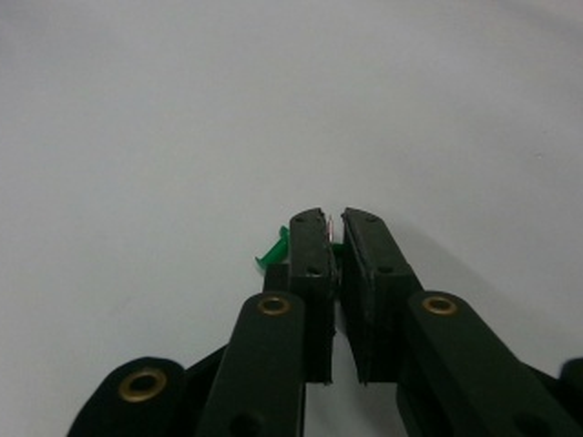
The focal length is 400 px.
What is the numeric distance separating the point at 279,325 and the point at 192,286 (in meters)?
0.059

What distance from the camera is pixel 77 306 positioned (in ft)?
0.398

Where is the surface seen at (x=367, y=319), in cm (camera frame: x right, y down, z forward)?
(1.4, 1.9, 7.5)

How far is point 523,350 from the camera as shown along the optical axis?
0.310 ft

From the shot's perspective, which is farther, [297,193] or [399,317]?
[297,193]

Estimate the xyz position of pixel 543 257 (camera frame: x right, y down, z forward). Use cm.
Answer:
(6.8, 1.1, 10.4)

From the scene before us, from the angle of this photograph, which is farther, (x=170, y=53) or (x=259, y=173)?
(x=170, y=53)

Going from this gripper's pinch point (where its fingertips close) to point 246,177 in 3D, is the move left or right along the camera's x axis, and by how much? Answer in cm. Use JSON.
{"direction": "left", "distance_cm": 2.6}

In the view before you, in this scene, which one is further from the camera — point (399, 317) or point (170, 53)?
point (170, 53)

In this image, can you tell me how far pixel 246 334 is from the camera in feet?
0.208

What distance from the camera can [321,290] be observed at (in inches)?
3.03

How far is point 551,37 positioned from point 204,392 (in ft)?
0.527

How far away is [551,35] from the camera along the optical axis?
139 mm

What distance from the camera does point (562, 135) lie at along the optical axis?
120 mm

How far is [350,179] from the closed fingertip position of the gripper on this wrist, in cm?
2.5

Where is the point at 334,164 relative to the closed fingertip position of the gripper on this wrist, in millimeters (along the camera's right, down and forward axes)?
(3, -24, 17)

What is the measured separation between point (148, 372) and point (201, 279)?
60 mm

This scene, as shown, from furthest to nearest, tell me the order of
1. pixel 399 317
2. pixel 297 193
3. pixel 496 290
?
pixel 297 193, pixel 496 290, pixel 399 317

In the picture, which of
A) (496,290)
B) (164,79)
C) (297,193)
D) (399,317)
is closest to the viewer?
(399,317)

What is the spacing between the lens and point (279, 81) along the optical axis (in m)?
0.150

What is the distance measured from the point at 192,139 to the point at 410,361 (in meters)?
0.108

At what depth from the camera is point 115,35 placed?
7.07 inches

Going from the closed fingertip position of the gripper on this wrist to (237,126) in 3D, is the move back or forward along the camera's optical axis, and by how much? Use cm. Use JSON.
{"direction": "forward", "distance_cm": 3.1}

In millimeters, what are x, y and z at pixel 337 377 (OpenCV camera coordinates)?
(10, 34, 85)

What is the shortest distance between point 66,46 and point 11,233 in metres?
0.095

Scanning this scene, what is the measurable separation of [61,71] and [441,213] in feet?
0.552

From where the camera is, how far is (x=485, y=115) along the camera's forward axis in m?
0.128
